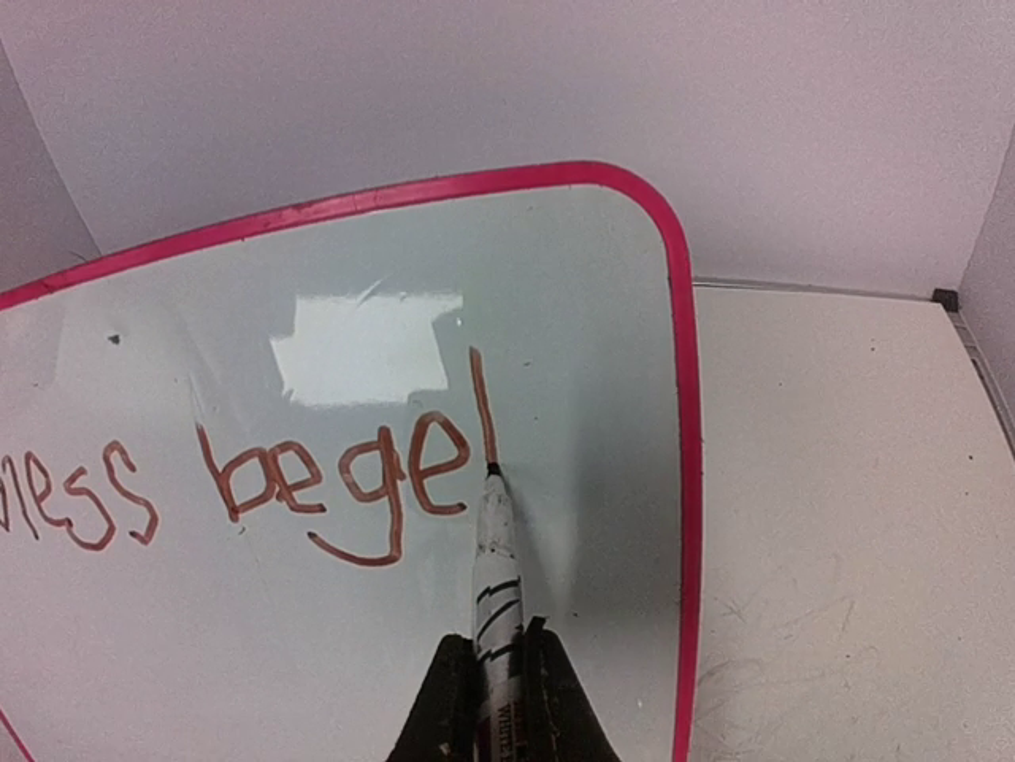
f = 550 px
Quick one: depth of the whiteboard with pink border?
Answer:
5.5 inches
